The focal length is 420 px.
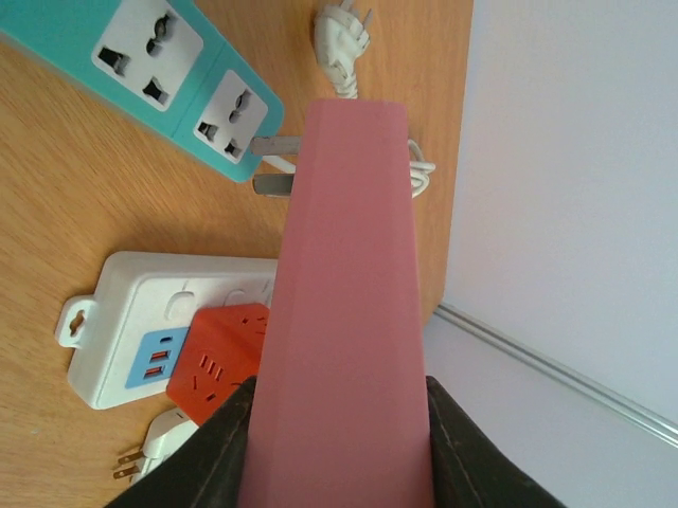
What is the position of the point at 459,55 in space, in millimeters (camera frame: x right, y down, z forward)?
(133, -210, 442)

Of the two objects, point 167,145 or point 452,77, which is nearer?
point 167,145

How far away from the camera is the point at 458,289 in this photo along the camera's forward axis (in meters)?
0.868

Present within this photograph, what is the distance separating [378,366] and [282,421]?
19 millimetres

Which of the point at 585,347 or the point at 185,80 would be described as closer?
the point at 185,80

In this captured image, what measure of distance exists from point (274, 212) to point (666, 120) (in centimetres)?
37.7

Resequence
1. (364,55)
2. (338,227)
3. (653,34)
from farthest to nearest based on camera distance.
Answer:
(653,34)
(364,55)
(338,227)

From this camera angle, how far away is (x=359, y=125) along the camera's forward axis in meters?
0.113

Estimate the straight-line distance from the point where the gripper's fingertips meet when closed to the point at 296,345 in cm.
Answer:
2.6

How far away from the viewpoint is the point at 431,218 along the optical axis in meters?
0.607

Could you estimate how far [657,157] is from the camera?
0.416 metres

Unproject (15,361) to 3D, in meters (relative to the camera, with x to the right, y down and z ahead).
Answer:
(-0.149, 0.051, 0.190)

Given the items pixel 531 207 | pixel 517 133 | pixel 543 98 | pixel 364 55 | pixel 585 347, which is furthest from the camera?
pixel 585 347

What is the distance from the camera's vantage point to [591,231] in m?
0.537

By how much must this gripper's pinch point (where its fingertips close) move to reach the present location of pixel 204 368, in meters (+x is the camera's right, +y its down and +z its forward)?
(-0.072, 0.030, 0.129)

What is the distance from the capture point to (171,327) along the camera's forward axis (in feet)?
0.722

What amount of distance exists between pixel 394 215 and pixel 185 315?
0.167 m

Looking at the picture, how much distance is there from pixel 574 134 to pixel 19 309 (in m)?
0.511

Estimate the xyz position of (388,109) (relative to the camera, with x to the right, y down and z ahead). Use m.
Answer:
(0.015, -0.040, 0.118)

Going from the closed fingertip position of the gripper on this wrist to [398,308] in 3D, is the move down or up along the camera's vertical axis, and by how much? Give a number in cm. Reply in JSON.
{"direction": "up", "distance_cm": 2.3}

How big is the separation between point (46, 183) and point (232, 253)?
0.128 metres

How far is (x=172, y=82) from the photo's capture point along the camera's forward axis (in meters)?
0.162

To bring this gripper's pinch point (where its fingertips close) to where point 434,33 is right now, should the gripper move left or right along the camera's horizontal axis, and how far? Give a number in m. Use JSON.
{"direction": "right", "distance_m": 0.090}

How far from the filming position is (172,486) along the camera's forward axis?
5.1 cm

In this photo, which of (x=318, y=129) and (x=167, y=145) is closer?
(x=318, y=129)

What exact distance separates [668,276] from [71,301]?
63.0 cm

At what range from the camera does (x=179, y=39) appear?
0.157 meters
